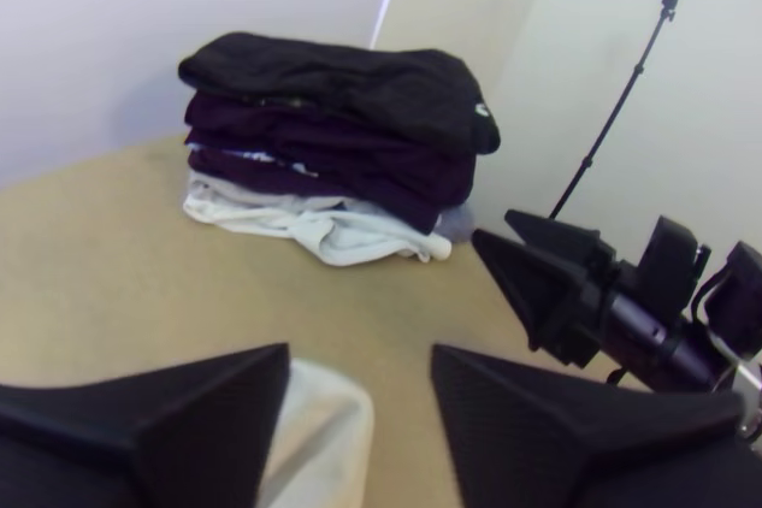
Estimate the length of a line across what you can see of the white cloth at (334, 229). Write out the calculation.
Actual size ≈ 29.7 cm
Opposite edges: (185, 200), (449, 253)
Size in pixels = √((449 - 185)² + (253 - 200)²) = 269 px
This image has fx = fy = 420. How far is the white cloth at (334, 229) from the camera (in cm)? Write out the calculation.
Distance from the camera = focal length · actual size / size in pixels = 420 · 29.7 / 269 = 46.4 cm
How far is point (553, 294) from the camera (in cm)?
22.7
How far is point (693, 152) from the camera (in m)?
1.156
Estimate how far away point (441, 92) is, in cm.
42.3
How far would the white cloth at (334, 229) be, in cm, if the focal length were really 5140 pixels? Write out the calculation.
Distance from the camera = focal length · actual size / size in pixels = 5140 · 29.7 / 269 = 567.5 cm
